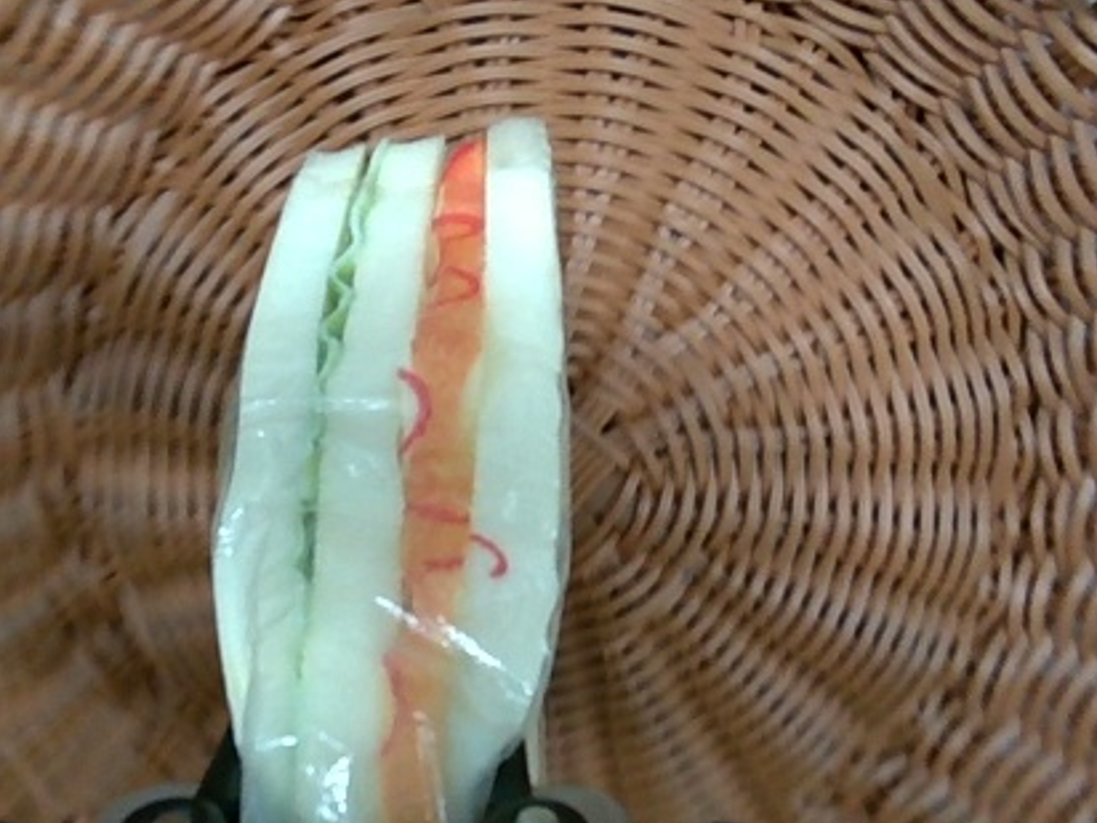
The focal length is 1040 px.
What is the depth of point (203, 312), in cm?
23.2
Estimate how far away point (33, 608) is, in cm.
23.8
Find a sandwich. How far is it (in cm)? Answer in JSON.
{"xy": [403, 528], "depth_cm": 14.4}
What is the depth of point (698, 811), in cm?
25.0
